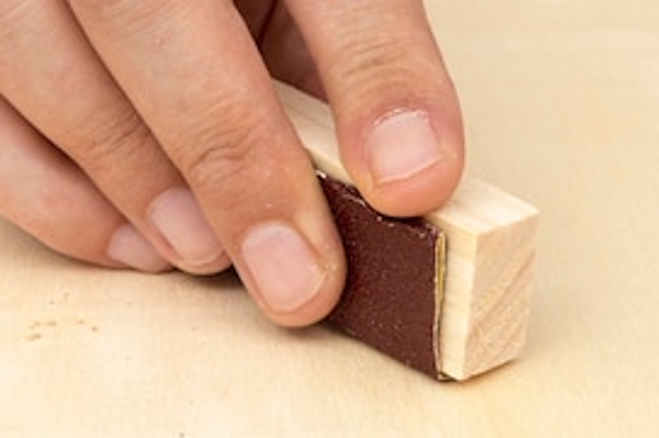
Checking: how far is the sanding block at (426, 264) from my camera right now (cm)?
I'd say 49.1 cm.
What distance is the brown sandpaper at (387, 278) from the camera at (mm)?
Depth: 500 mm.
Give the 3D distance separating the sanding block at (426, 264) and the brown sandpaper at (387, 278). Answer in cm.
Just about 1.1 cm.
